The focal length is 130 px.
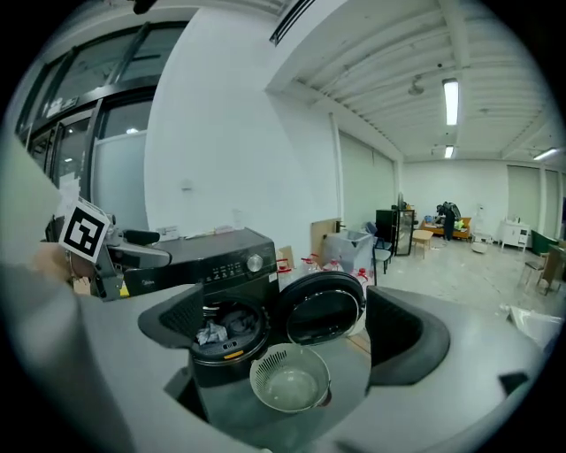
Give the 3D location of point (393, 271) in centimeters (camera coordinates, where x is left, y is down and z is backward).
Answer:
(-202.4, 85.6, -196.0)

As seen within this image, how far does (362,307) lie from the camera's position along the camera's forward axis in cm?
54.1

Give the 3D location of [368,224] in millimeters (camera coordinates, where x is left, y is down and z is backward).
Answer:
(-1785, -2, -2498)

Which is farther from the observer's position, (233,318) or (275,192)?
(275,192)

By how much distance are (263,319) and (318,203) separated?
5.002ft

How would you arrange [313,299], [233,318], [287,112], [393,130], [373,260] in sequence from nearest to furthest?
1. [313,299]
2. [233,318]
3. [287,112]
4. [373,260]
5. [393,130]

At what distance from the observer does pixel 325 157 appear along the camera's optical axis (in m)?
1.757

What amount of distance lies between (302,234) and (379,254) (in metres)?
1.351

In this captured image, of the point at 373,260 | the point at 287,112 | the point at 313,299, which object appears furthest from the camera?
the point at 373,260

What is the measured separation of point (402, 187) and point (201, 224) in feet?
18.934

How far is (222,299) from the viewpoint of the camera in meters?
0.444

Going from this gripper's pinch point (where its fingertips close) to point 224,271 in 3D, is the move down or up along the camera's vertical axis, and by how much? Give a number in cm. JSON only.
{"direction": "down", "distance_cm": 11.5}

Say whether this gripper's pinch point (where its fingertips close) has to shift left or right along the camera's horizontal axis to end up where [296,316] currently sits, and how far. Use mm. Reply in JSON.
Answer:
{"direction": "right", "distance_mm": 67}

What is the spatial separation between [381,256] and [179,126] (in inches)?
116.50

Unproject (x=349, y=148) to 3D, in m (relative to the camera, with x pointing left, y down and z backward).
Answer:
(-1.356, -1.536, -2.312)

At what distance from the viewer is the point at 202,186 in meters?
1.061

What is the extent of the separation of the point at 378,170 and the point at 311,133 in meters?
2.613

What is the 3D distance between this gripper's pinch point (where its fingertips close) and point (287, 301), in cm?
48.1

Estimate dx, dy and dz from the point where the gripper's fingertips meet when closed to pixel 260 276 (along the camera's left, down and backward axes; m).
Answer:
(0.083, 0.161, -0.418)

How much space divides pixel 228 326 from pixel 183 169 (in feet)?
4.084

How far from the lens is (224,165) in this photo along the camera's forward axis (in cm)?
112.8

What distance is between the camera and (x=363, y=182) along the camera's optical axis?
2621 mm

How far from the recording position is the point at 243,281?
486 millimetres

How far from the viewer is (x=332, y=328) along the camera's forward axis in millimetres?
535

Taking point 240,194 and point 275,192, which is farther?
point 275,192

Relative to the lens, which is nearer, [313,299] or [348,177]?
[313,299]

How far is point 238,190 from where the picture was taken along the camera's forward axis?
1.226 metres
